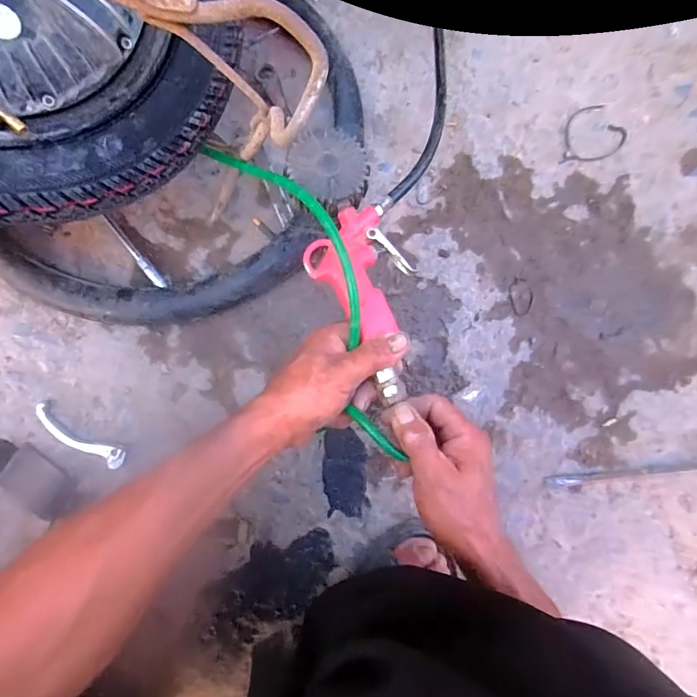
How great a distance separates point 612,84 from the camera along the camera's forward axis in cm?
49.0

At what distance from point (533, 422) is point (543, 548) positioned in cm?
15.2

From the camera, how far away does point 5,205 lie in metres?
0.285

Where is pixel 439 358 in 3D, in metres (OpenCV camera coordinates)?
(0.107, 0.012, 0.496)

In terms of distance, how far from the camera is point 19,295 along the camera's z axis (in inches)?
18.96

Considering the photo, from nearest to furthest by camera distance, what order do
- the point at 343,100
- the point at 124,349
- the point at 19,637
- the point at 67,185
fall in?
1. the point at 19,637
2. the point at 67,185
3. the point at 343,100
4. the point at 124,349

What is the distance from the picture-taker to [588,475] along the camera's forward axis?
505mm

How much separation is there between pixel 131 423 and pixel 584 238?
1.901 ft

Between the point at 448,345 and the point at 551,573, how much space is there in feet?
0.990

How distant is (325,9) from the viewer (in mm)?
473

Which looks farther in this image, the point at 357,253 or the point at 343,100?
the point at 343,100

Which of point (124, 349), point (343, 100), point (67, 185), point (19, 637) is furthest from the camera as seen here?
point (124, 349)

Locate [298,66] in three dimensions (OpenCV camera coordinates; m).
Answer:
(-0.057, -0.325, 0.482)

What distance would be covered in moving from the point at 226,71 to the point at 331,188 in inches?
4.32

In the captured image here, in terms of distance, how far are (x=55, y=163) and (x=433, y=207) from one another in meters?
0.364

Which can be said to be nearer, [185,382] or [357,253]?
[357,253]

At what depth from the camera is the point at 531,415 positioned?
0.503m

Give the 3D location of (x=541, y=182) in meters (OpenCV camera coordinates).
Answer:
(0.226, -0.195, 0.493)

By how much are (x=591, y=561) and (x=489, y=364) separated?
0.273m

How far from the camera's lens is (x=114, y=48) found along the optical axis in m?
0.294

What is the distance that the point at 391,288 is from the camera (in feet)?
1.603

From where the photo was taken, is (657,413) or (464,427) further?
(657,413)

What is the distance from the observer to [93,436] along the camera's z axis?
1.602 ft
